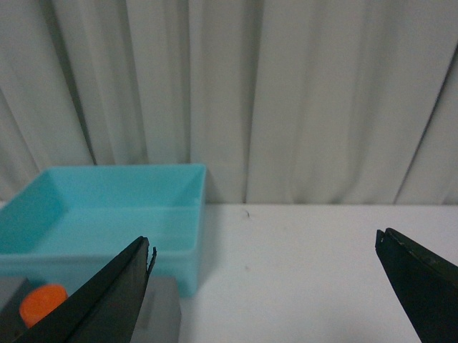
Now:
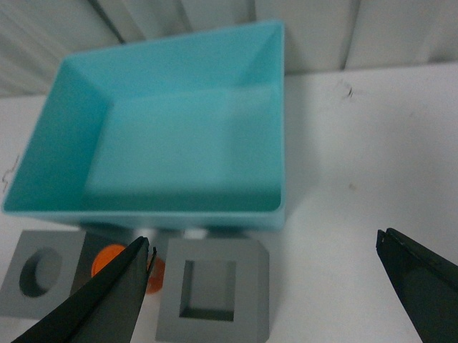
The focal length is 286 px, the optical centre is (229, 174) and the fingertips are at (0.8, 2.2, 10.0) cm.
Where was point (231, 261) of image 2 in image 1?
[152, 290]
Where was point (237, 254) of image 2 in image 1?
[158, 283]
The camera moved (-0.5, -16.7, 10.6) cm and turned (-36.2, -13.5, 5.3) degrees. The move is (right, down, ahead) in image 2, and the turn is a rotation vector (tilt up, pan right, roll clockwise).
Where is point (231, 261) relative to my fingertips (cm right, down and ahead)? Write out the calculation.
Match in image 1: (152, 290)
Lens distortion: small
Without the rotation = (152, 290) rotated by (36.2, 13.5, -5.3) degrees = (227, 104)
Shift in y = 104 - 261 = -157 px
Pixels from centre = 104 - 174 = -70 px
Depth = (focal length · move down - pixels from centre · move ahead) / shift = (286 · (-16.7) - (-70) · 10.6) / (-157) = (-4776.2 - (-742)) / (-157) = -4034.2 / (-157) = 25.7 cm
Right of the camera = (x - centre x) · depth / focal length = (231 - 229) · 25.7 / 286 = 0.2 cm
Down from the camera = (y - centre y) · depth / focal length = (261 - 174) · 25.7 / 286 = 7.8 cm
From the fingertips = (right, down, depth) - fingertips = (0.2, 7.8, 25.7) - (0.8, 2.2, 10.0) = (-0.6, 5.6, 15.7) cm
Between the fingers? no
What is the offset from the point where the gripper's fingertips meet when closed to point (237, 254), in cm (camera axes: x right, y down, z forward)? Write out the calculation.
Match in image 1: (158, 283)
Lens distortion: small
Without the rotation = (158, 283) rotated by (36.2, 13.5, -5.3) degrees = (231, 97)
Shift in y = 97 - 254 = -157 px
Pixels from centre = 97 - 174 = -77 px
Depth = (focal length · move down - pixels from centre · move ahead) / shift = (286 · (-16.7) - (-77) · 10.6) / (-157) = (-4776.2 - (-816.2)) / (-157) = -3960 / (-157) = 25.2 cm
Right of the camera = (x - centre x) · depth / focal length = (237 - 229) · 25.2 / 286 = 0.7 cm
Down from the camera = (y - centre y) · depth / focal length = (254 - 174) · 25.2 / 286 = 7.0 cm
From the fingertips = (right, down, depth) - fingertips = (0.7, 7.0, 25.2) - (0.8, 2.2, 10.0) = (-0.1, 4.8, 15.2) cm
Between the fingers? no
